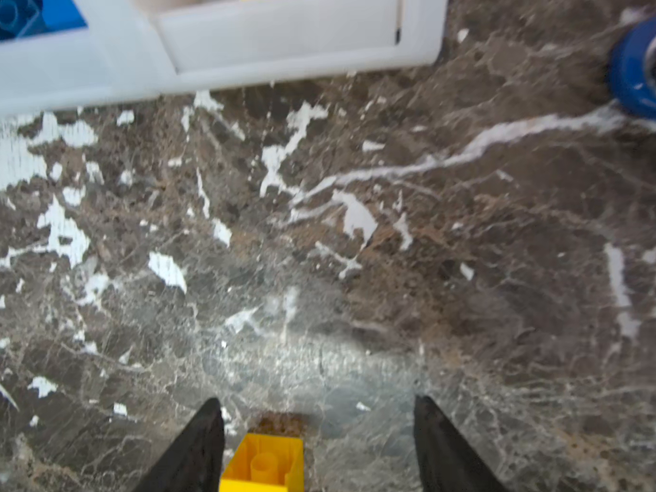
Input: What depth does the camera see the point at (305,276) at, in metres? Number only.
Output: 0.164
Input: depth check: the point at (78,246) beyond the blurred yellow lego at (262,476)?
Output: Yes.
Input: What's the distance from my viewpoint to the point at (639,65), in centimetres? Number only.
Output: 12.8
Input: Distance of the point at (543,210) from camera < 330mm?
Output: Yes.
